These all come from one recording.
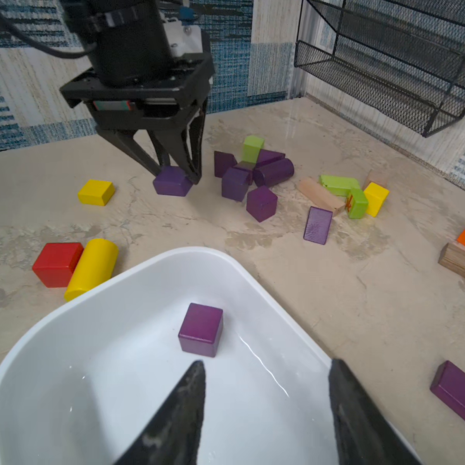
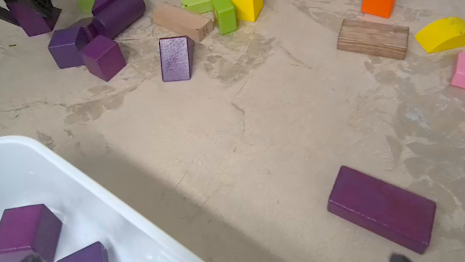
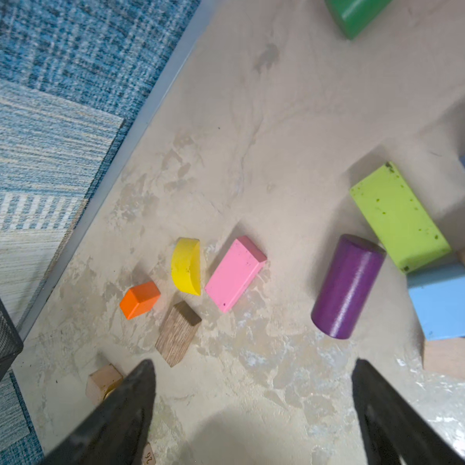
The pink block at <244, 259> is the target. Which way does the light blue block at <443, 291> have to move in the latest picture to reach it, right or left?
left
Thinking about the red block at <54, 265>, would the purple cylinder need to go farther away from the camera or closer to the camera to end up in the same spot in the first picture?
closer
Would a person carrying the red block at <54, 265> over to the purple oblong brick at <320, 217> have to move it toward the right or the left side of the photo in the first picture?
right
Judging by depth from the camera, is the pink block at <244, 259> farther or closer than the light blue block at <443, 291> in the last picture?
farther
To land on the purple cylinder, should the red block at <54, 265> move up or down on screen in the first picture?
up
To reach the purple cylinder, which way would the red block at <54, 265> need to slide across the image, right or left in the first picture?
right
